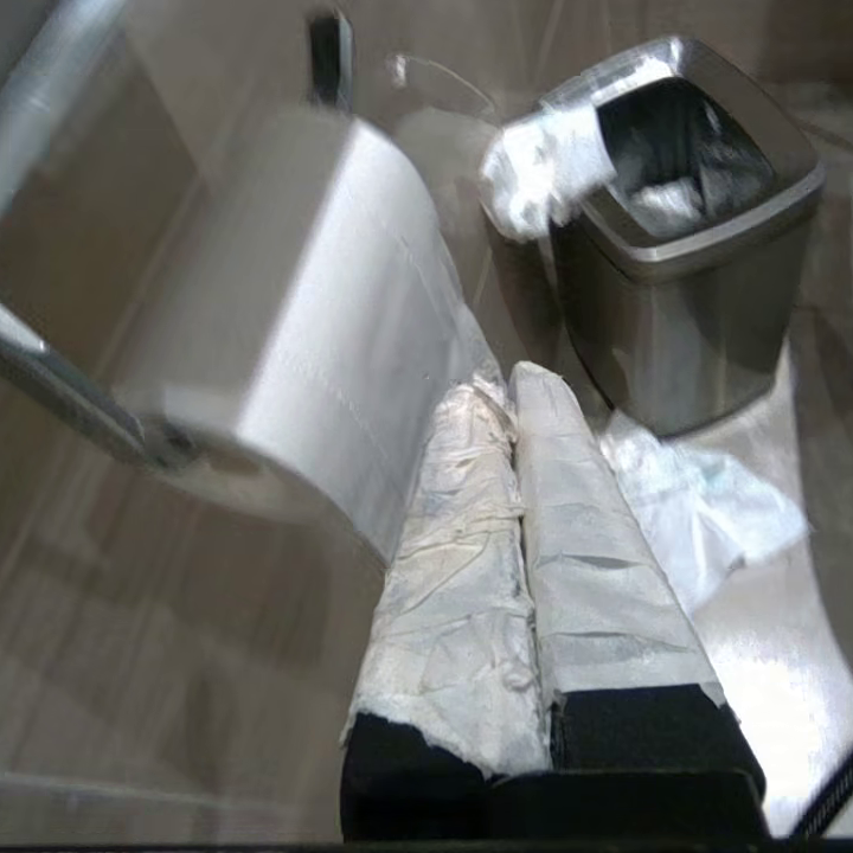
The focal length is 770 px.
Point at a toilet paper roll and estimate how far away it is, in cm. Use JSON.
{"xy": [300, 357], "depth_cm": 19.7}
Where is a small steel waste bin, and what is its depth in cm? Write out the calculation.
Position in the image: (679, 250)
Opposite edges: (553, 244), (809, 226)
Span in pixels = √((809 − 553)² + (244 − 226)²) = 257 px
Actual span ≈ 20.8 cm
Depth = focal length × actual span / span in pixels = 770 × 20.8 / 257 = 62.3 cm
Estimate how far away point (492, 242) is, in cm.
65.4
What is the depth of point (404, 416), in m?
0.244
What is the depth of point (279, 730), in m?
0.397
